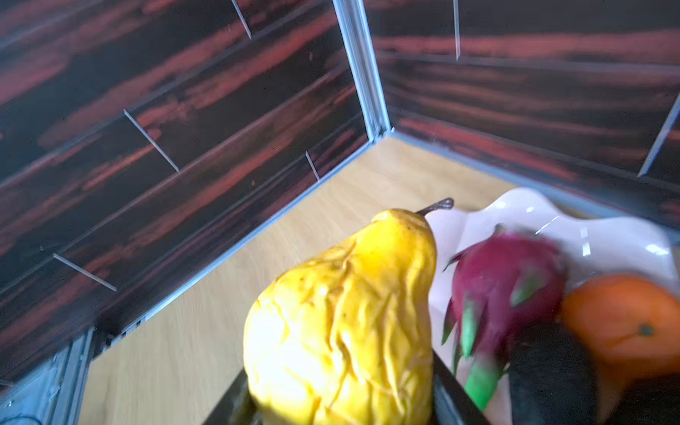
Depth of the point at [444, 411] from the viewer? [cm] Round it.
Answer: 7 centimeters or so.
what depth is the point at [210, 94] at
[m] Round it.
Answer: 0.44 meters.
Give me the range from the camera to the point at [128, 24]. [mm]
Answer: About 350 millimeters from the camera.
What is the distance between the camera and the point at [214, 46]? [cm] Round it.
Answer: Around 41 centimeters.
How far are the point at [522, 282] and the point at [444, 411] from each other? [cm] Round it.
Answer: ~18 centimeters
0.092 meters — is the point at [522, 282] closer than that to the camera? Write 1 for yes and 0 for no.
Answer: 0
